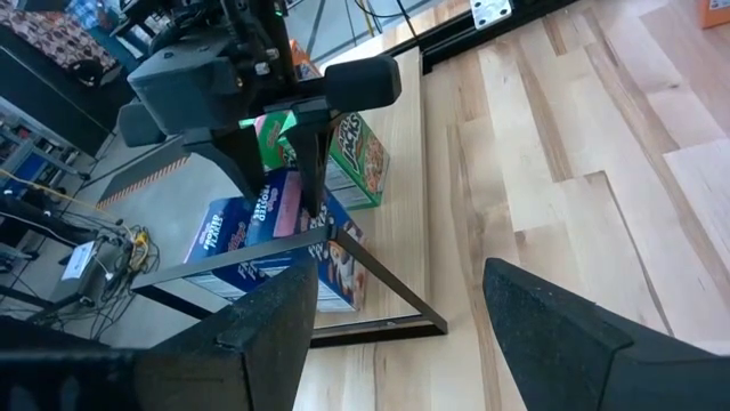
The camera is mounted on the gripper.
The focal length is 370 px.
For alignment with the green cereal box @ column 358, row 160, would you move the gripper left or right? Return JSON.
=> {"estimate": "left"}
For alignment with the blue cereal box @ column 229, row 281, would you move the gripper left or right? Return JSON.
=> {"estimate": "left"}
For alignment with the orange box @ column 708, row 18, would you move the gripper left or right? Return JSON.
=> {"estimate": "right"}
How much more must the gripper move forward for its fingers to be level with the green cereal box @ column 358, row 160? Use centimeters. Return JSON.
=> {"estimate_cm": 26.9}
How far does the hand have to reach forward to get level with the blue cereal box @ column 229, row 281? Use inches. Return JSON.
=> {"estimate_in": 6.1}
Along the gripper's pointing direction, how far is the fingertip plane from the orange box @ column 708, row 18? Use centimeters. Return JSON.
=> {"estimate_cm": 29.9}
